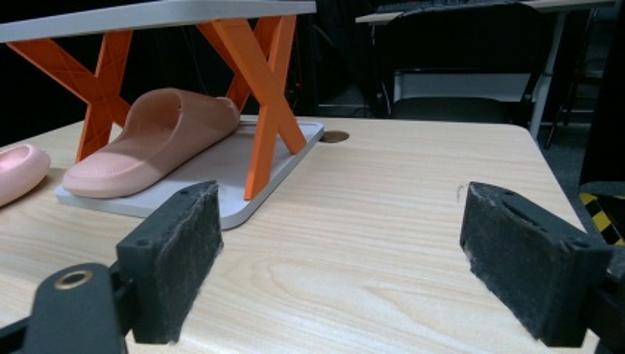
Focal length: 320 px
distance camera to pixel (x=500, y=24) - 31.5 in.
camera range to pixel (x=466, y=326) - 7.0 in.
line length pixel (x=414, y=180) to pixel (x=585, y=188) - 48.4 in.
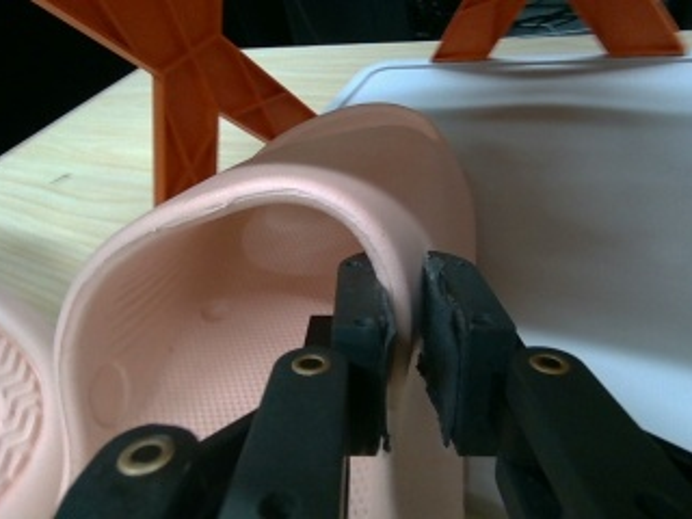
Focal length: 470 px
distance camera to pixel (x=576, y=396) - 2.4 in.
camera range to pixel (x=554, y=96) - 9.8 in.
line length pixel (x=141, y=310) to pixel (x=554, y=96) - 9.1 in.
